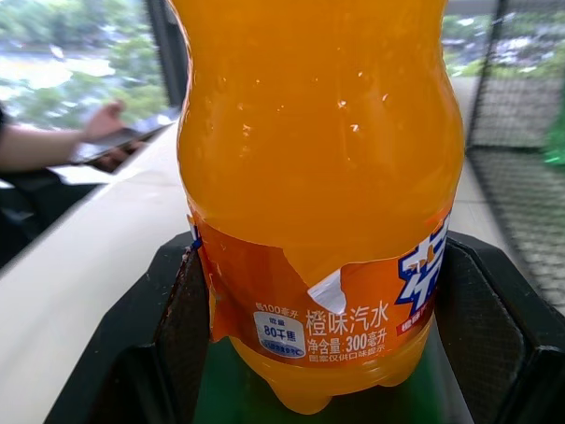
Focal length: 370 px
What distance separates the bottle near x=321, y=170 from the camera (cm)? 6.0 centimetres
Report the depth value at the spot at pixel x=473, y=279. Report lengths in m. 0.070 metres
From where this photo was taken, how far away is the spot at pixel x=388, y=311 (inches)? 2.8 inches
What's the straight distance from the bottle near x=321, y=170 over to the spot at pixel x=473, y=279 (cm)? 3.8 centimetres
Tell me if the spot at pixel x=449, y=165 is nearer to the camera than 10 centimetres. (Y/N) Y
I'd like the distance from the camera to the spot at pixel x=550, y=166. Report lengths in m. 0.333 metres
